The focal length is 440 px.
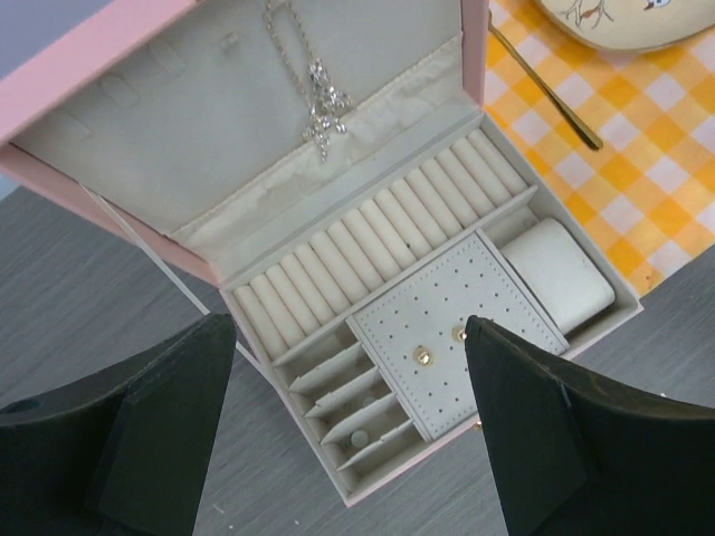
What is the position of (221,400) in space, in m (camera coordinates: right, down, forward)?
(-0.042, 0.040, 0.133)

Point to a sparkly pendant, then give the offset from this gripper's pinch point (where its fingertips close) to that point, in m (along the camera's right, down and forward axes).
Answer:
(320, 107), offset (-0.018, -0.110, 0.099)

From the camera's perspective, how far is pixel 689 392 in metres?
0.334

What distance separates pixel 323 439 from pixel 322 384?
3.8 cm

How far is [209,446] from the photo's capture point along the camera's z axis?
0.125 metres

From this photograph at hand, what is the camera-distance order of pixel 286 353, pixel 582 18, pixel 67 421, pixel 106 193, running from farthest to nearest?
1. pixel 582 18
2. pixel 286 353
3. pixel 106 193
4. pixel 67 421

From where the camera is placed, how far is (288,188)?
0.939ft

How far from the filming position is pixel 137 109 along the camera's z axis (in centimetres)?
19.4

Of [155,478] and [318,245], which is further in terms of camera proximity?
[318,245]

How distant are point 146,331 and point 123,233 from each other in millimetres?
199

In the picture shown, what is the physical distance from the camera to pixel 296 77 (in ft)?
0.737

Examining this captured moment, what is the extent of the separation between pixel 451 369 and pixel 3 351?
16.26 inches

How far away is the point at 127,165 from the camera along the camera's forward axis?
0.215 meters

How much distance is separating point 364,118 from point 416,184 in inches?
2.61

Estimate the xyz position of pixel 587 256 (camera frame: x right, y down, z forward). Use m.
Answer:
(0.152, -0.009, 0.289)

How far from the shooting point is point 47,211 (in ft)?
1.396

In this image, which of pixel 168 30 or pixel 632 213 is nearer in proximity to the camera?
pixel 168 30

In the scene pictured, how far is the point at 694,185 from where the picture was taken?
1.156 feet
